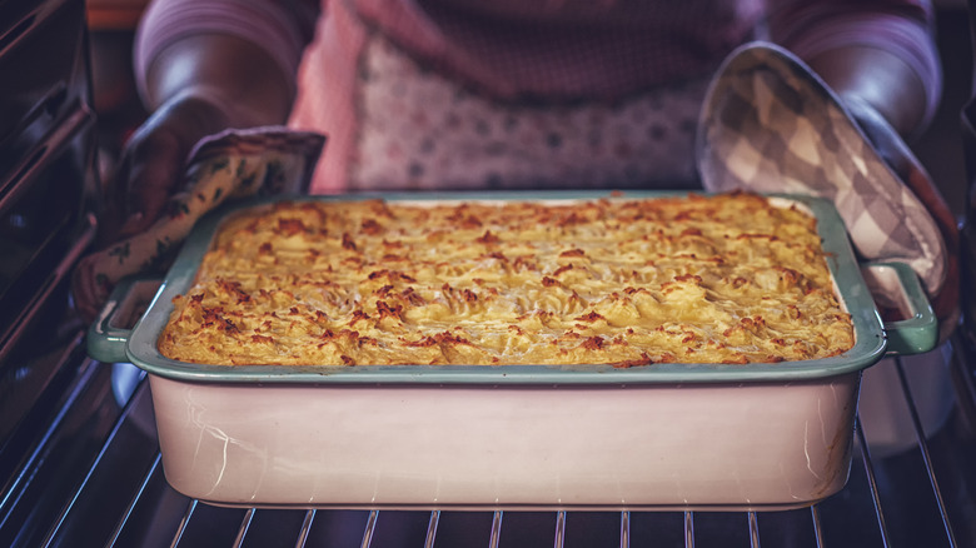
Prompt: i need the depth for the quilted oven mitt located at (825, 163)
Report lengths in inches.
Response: 29.7in

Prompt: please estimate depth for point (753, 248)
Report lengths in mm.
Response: 713mm

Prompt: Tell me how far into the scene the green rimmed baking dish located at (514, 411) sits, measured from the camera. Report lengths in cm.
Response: 58.6cm

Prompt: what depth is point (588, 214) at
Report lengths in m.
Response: 0.762m

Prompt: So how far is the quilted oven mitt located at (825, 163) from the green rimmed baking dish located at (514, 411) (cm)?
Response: 26.8cm

